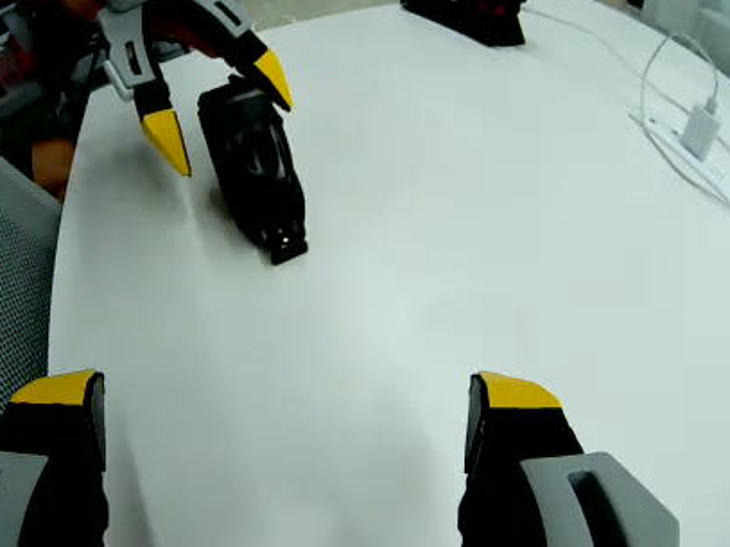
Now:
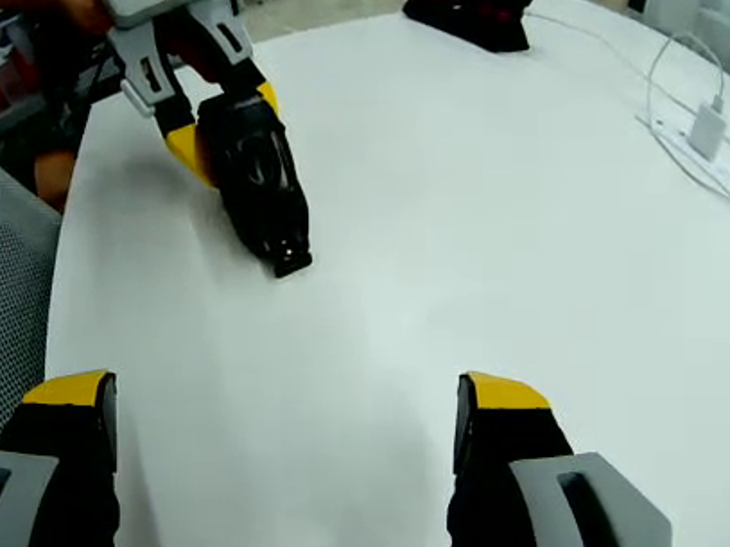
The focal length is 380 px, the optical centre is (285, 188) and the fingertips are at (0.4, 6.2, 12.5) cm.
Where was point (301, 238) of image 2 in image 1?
[297, 227]
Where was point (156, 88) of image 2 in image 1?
[137, 71]
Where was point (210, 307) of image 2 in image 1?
[207, 297]
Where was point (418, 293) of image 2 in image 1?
[412, 286]
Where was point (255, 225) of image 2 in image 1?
[253, 214]
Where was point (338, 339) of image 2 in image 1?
[332, 330]
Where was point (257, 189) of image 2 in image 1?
[255, 179]
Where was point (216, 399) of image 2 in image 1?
[212, 387]
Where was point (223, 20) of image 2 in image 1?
out of view
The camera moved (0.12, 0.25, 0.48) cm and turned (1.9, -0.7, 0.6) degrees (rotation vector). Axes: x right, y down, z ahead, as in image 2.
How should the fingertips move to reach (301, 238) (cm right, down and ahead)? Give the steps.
Match in image 1: (297, 227)
Lens distortion: small
Without the rotation = (297, 227) rotated by (-1.9, 0.7, -0.6) degrees = (302, 240)
Shift in y = 240 - 238 = 2 px, too small to triangulate
Depth by eye ≈ 21.8 cm
Right of the camera = (x - centre x) × depth / focal length = (301 - 285) × 21.8 / 380 = 0.9 cm
Down from the camera = (y - centre y) × depth / focal length = (238 - 188) × 21.8 / 380 = 2.9 cm
From the fingertips = (right, down, depth) - fingertips = (0.9, 2.9, 21.8) - (0.4, 6.2, 12.5) = (0.5, -3.3, 9.3) cm
Would closing now pinch that exact spot? no
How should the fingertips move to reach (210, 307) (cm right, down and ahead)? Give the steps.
Match in image 1: (207, 297)
Lens distortion: small
Without the rotation = (207, 297) rotated by (-1.9, 0.7, -0.6) degrees = (212, 311)
Shift in y = 311 - 307 = 4 px, too small to triangulate
Depth by eye ≈ 20.3 cm
Right of the camera ≈ -4.2 cm
Down from the camera ≈ 6.7 cm
From the fingertips = (right, down, depth) - fingertips = (-4.2, 6.7, 20.3) - (0.4, 6.2, 12.5) = (-4.6, 0.5, 7.8) cm
Would closing now pinch that exact spot? no
